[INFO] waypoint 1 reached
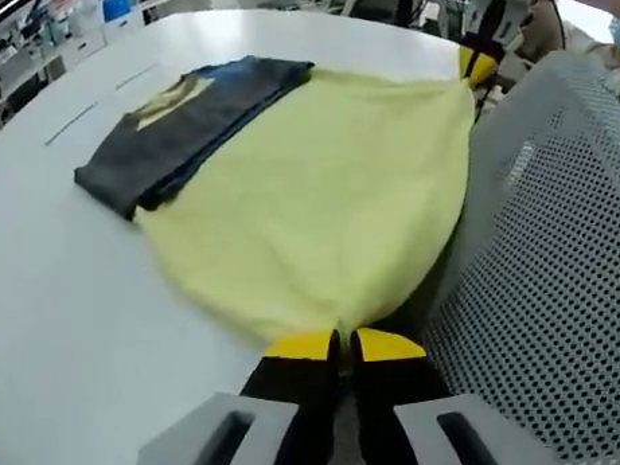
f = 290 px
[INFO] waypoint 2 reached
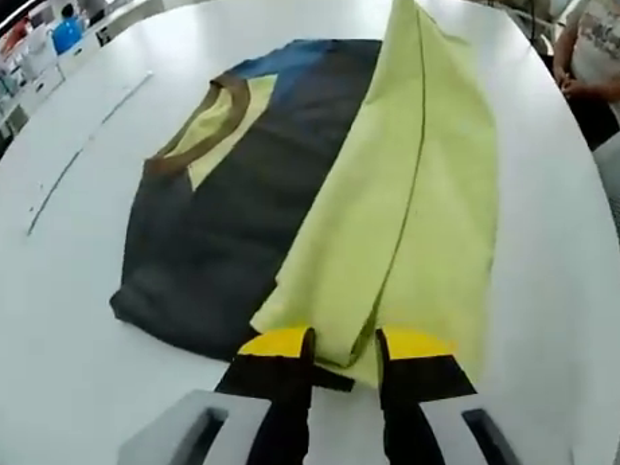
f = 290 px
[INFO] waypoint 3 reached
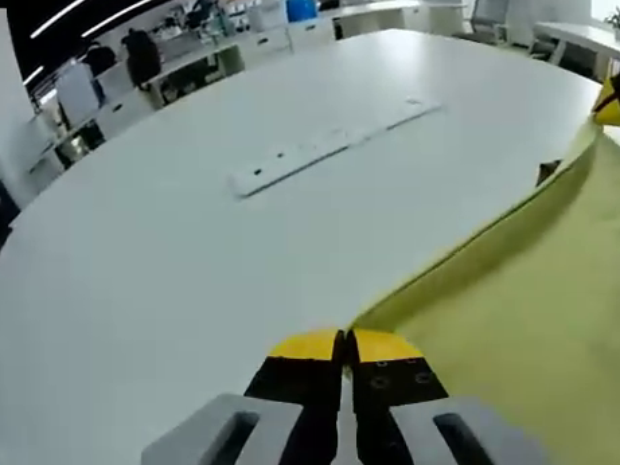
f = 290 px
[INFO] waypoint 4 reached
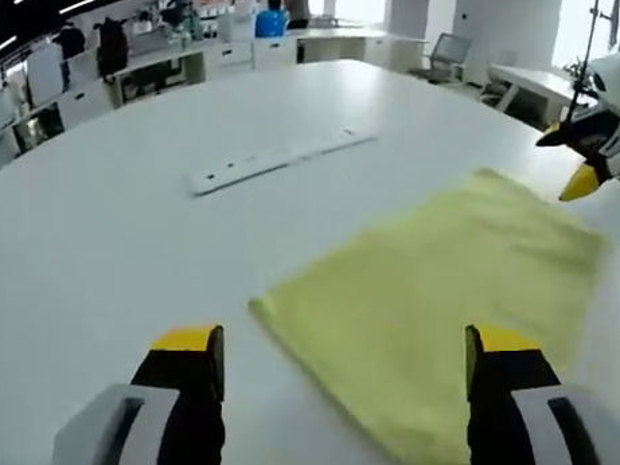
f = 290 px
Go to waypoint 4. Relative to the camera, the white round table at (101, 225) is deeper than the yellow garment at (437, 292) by 3 inches.
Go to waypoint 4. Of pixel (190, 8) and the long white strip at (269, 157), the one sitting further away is pixel (190, 8).
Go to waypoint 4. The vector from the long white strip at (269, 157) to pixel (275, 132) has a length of 4 inches.
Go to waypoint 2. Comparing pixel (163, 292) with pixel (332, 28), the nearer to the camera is pixel (163, 292).
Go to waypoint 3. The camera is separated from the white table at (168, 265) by 10 inches.
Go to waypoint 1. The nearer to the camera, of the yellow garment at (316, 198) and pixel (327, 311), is pixel (327, 311).
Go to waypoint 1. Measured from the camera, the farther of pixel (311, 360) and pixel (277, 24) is pixel (277, 24).
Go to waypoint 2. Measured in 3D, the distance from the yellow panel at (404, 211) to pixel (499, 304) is 3 inches.
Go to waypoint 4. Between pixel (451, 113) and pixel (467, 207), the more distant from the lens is pixel (451, 113).
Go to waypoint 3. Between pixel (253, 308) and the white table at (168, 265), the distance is 4 inches.
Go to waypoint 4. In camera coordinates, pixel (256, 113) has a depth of 21 inches.
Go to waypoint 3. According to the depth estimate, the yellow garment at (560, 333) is 4 inches from the camera.
